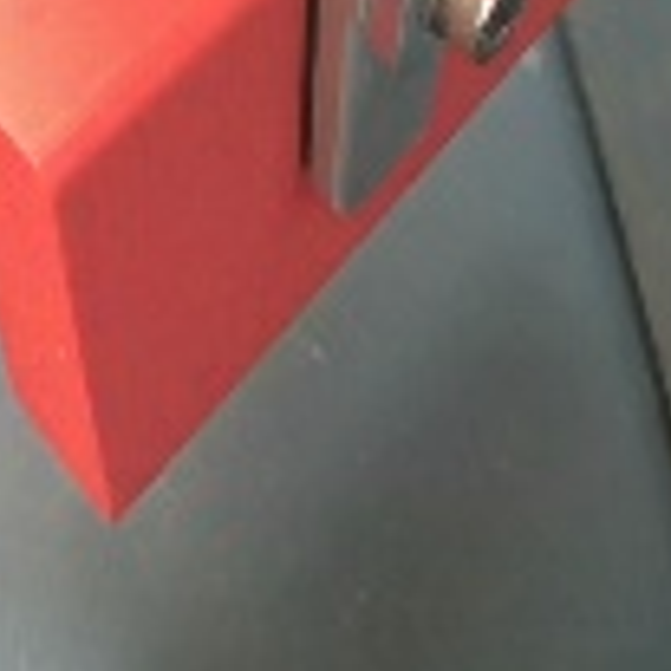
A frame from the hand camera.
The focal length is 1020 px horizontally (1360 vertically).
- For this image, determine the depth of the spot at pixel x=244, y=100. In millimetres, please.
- approx. 129 mm
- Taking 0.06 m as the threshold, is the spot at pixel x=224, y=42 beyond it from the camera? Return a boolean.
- true
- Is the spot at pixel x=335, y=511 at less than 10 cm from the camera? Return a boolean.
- false
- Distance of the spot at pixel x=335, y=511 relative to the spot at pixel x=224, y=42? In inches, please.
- approx. 5.9 in
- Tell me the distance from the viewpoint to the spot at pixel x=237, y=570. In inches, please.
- approx. 9.8 in
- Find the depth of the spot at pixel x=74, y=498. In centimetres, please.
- approx. 25.1 cm
